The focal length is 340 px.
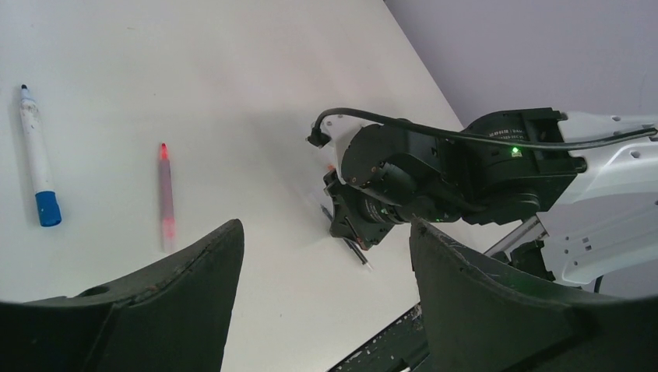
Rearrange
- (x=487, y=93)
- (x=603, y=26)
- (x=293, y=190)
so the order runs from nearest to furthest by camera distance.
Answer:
(x=293, y=190) → (x=603, y=26) → (x=487, y=93)

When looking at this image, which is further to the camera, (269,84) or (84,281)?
(269,84)

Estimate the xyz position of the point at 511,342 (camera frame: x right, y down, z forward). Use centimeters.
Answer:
(3.6, 3.1, 6.6)

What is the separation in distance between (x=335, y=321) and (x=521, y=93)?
2.169 feet

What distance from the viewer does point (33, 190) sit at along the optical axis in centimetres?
33.1

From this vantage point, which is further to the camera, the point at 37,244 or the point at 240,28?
the point at 240,28

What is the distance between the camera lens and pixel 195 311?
94 millimetres

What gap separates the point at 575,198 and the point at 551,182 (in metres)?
0.034

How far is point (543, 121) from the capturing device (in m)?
0.262

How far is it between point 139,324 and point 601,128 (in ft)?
1.042

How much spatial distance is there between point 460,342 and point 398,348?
40.8 cm

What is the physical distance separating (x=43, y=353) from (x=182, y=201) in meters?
0.375

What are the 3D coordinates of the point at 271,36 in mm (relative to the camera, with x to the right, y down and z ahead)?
(-106, -275, 613)

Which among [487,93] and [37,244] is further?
[487,93]

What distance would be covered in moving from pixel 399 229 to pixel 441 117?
1.169 ft

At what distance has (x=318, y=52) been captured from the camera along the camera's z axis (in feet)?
2.169

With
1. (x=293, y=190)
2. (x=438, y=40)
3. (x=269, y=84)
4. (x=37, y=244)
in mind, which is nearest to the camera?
(x=37, y=244)

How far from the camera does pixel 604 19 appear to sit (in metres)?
0.621

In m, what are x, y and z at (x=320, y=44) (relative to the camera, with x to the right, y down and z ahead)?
(-0.017, -0.285, 0.673)

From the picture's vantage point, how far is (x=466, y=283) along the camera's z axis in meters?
0.086

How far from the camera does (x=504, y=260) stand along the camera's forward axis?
2.046ft

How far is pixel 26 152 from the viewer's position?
342 mm

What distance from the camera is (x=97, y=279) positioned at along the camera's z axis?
12.79 inches
